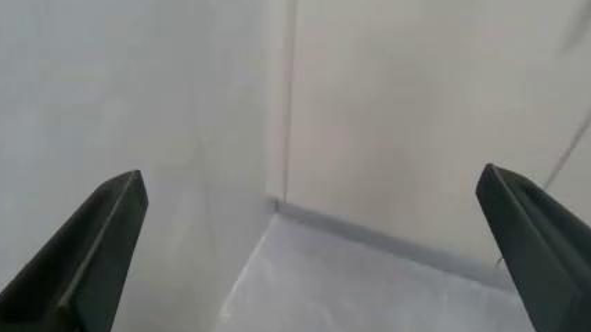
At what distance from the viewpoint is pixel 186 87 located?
47.2 cm

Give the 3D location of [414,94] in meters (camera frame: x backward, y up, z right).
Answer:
(-0.606, 0.093, 0.154)

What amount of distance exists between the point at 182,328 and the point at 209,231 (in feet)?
0.494

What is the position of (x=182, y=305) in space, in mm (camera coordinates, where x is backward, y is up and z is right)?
(-613, -196, -161)

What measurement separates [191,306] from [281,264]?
250 mm

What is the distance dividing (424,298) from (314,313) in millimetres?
209

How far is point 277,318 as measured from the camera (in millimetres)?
786

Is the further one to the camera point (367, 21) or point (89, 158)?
point (367, 21)

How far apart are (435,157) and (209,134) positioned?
32.3 centimetres

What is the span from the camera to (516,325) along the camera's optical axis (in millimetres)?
801

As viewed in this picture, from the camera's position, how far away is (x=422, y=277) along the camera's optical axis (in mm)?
857

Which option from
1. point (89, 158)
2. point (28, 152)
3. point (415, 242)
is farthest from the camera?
point (415, 242)

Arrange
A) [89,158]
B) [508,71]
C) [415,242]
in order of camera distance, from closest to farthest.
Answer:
[89,158]
[508,71]
[415,242]

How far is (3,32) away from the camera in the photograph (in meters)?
0.264

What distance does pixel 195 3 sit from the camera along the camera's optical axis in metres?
0.448

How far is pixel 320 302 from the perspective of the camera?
0.813 meters

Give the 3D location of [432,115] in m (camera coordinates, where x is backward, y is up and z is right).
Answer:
(-0.615, 0.067, 0.181)

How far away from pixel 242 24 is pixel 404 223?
418 millimetres

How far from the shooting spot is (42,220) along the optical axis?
1.075 feet

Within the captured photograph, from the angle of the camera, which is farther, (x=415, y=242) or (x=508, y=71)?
(x=415, y=242)

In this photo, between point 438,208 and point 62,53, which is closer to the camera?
point 62,53

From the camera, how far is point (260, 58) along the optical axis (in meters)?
0.627

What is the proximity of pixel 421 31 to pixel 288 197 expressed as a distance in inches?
15.05
